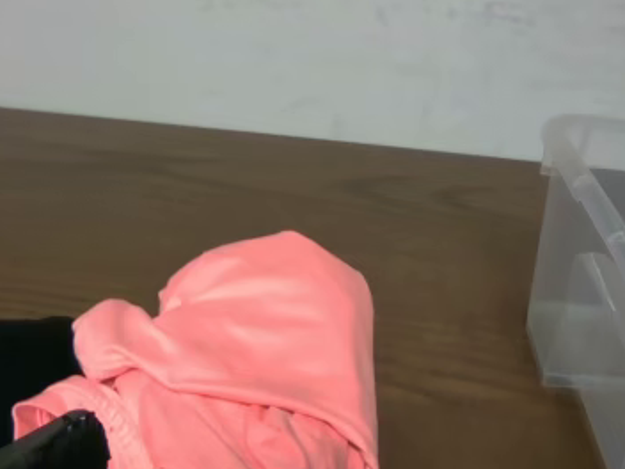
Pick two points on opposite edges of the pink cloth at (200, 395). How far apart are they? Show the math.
Real size: about 15.1 cm
Edges: (21, 402), (373, 389)
Size in the image = sqrt((373 - 21)^2 + (402 - 389)^2) = 352 px
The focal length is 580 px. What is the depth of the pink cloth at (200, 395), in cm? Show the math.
Depth = focal length * real size / size in the image = 580 * 15.1 / 352 = 24.9 cm
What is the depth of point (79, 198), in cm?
47.6
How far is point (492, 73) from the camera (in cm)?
57.4
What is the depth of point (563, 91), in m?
0.579
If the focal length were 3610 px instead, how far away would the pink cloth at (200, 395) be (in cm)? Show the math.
Depth = focal length * real size / size in the image = 3610 * 15.1 / 352 = 154.9 cm
